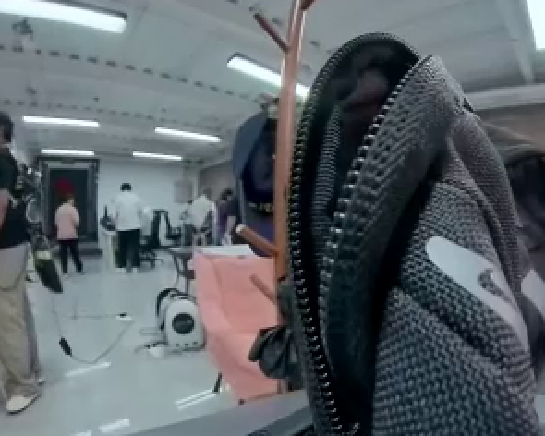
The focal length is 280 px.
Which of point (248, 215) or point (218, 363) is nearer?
point (248, 215)

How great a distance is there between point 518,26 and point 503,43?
55.1cm

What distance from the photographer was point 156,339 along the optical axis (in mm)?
2658

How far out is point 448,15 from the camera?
6.087ft

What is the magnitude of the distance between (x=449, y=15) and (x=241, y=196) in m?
2.645

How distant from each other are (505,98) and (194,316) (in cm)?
380.0

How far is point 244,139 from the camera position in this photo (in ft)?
1.798

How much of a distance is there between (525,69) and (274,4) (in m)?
2.549

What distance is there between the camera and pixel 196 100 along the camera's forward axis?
4785 mm

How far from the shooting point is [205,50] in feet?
10.744

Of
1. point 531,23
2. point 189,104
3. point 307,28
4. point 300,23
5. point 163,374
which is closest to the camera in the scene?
point 300,23

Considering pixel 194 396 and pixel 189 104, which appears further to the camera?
pixel 189 104

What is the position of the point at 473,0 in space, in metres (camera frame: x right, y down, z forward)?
(1.396, -1.859, 1.570)

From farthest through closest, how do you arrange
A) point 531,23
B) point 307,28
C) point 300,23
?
point 307,28
point 531,23
point 300,23

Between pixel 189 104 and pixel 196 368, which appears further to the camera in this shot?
pixel 189 104

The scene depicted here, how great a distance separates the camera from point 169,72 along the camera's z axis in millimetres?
3872

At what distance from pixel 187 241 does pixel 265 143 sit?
255.09 inches

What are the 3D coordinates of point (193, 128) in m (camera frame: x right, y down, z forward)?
(-1.570, -1.691, 5.660)

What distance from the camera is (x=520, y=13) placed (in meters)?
1.326

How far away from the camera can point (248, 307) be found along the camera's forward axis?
1.762m

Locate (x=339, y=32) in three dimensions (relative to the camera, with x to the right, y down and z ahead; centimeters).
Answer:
(51.8, -187.6, 255.1)

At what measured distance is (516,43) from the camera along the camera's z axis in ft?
5.256

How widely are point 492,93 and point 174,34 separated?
3.492 m
